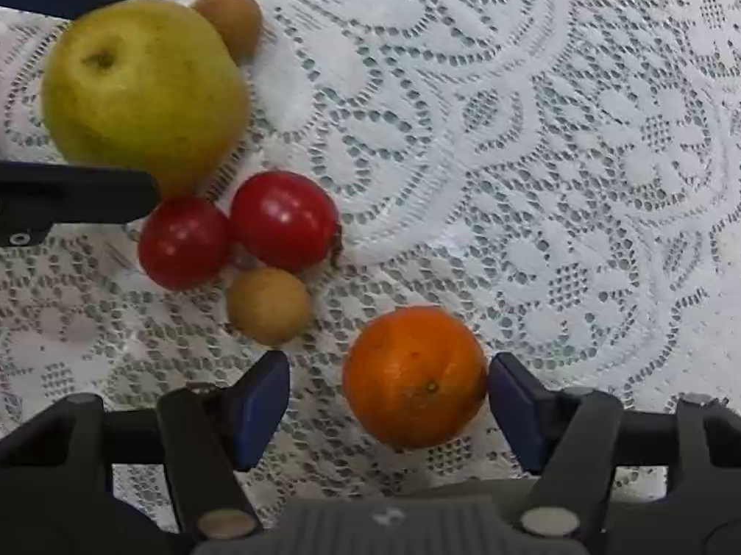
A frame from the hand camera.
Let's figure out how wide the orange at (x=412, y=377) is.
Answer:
3.9 cm
